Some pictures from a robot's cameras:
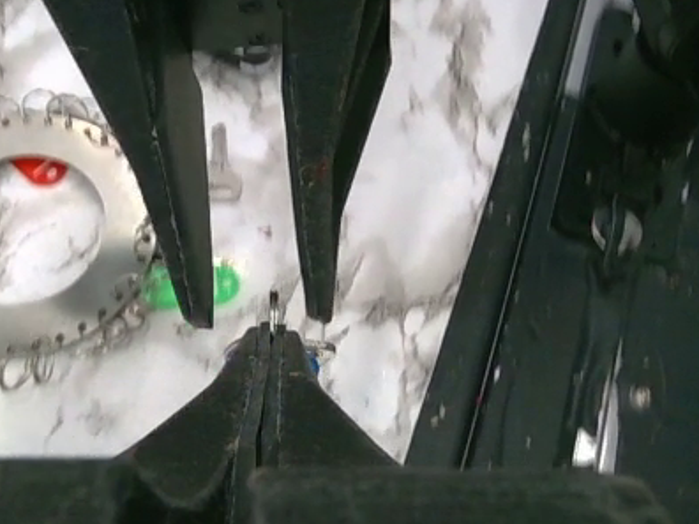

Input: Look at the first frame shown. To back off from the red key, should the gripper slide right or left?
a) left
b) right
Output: b)
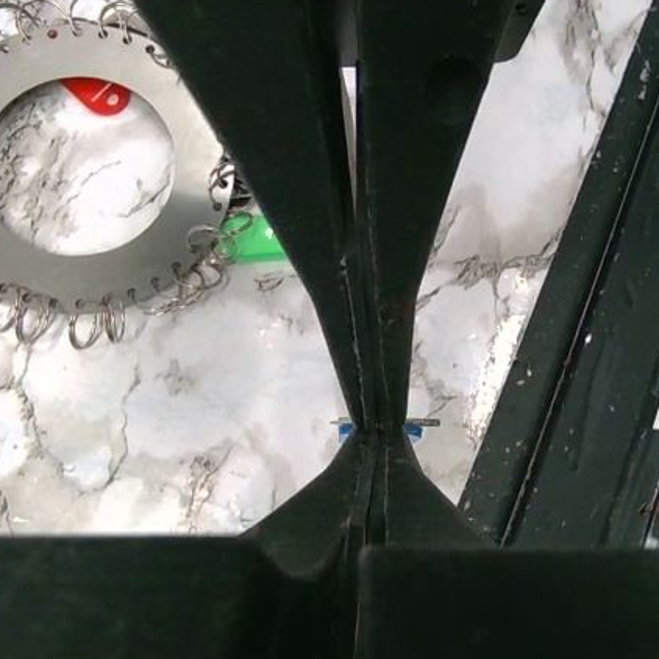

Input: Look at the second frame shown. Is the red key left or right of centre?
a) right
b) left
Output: b)
